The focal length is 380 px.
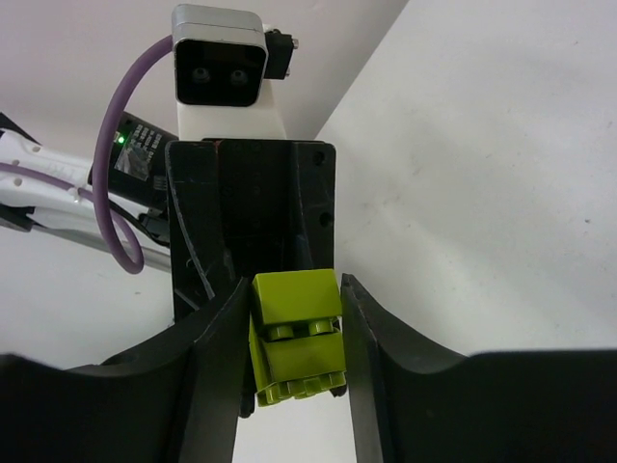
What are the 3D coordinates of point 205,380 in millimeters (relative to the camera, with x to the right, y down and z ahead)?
(-22, 31, 80)

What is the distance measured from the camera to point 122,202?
12.78 inches

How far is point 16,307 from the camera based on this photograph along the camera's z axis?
0.646m

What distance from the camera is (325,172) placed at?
19.9 centimetres

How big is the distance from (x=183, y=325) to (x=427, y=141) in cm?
38.1

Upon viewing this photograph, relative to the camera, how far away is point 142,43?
590mm

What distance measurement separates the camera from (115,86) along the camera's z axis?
24.24 inches

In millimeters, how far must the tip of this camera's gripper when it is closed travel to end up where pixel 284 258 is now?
66

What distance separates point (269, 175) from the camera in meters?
0.205

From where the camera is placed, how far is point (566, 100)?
0.972 ft

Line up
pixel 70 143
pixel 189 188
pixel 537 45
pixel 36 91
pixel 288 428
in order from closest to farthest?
1. pixel 189 188
2. pixel 537 45
3. pixel 288 428
4. pixel 36 91
5. pixel 70 143

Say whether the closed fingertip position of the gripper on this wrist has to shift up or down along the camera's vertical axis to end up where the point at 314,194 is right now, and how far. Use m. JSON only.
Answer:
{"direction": "up", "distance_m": 0.039}

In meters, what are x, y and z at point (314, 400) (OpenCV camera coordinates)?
(0.005, 0.180, 0.411)

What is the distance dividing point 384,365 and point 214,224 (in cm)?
12.6

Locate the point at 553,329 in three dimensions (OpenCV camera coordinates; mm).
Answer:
(158, 62, 245)

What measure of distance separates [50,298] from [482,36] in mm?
763

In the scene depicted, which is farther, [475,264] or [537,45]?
[537,45]

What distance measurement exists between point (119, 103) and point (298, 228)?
151mm

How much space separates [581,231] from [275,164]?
8.23 inches

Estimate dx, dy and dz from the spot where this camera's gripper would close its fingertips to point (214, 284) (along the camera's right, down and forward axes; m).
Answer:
(-0.036, 0.002, 0.014)

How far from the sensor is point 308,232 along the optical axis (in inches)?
7.36

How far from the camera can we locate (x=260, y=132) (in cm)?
20.4

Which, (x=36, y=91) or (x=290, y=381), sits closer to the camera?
(x=290, y=381)

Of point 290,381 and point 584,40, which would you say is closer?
point 290,381

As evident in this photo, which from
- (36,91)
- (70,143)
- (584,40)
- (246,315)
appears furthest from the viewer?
(70,143)

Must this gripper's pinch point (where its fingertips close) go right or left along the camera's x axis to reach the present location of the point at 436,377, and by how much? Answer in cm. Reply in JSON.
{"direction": "right", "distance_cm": 1.9}

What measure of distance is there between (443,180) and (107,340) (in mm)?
669
